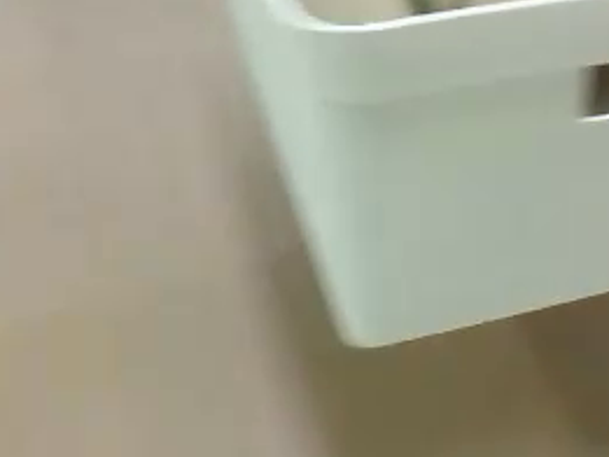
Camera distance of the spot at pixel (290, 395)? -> about 49.8 cm
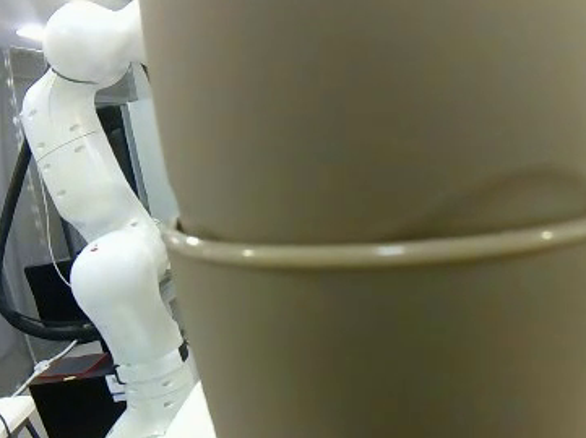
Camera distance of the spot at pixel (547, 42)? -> about 6.0 cm
